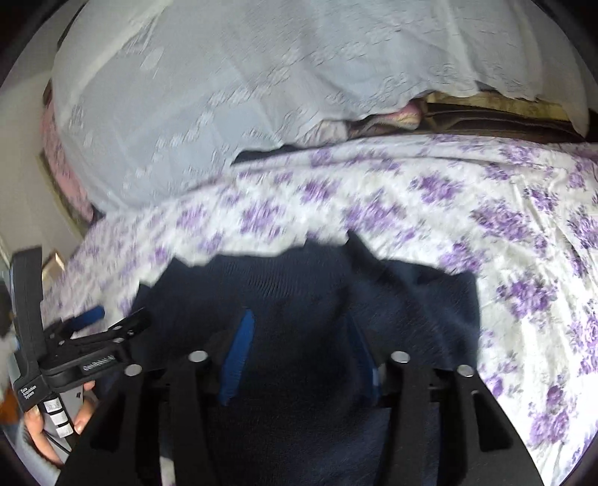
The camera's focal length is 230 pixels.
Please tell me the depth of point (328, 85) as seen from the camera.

Approximately 365 millimeters

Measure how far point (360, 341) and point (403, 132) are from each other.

Approximately 461 millimeters

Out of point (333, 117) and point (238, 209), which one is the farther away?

Point (333, 117)

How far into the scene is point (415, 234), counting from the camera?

Approximately 216 millimeters

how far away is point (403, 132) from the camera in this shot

Approximately 398 millimeters

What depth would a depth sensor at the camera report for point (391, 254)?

Approximately 203 millimeters

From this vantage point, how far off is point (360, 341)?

Approximately 94 millimeters

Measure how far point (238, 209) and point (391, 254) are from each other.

Approximately 252 millimeters

